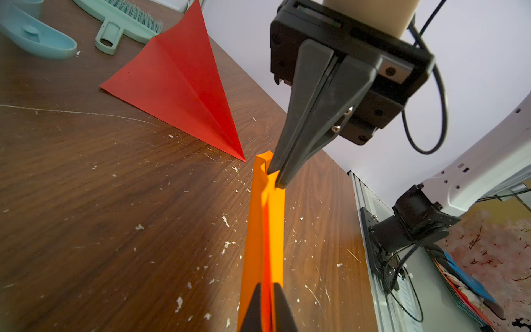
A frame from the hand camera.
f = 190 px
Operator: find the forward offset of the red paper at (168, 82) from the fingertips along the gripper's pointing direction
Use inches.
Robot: 10.0 in.
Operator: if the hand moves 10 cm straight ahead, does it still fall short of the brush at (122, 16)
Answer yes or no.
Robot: Yes.
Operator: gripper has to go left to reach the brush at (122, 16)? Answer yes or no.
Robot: Yes.
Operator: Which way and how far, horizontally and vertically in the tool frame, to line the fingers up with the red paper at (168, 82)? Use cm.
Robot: Left 14.9 cm, then up 8.5 cm.
